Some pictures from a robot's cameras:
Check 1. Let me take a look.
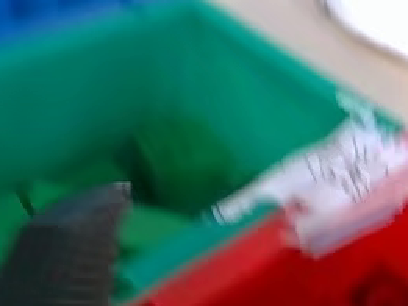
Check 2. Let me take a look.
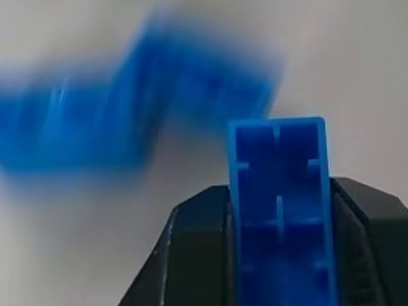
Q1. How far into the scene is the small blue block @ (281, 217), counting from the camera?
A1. About 95 mm.

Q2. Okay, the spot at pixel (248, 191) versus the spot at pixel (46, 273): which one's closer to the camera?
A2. That's the spot at pixel (248, 191).

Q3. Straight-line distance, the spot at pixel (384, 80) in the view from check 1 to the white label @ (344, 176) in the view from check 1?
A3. 237 mm

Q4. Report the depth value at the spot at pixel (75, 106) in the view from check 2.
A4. That's 124 mm.

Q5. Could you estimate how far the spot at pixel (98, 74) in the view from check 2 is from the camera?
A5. Estimated at 152 mm.

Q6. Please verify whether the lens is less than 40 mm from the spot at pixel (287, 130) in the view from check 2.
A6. no

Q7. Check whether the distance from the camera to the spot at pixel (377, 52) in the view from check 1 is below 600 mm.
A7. yes

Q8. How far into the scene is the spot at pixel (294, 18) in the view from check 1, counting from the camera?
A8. Approximately 457 mm.

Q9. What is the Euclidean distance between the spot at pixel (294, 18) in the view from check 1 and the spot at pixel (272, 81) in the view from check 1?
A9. Somewhere around 230 mm.

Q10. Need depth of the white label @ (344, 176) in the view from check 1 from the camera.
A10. Roughly 193 mm from the viewpoint.

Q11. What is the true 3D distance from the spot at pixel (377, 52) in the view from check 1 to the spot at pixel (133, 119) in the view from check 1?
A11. About 232 mm.

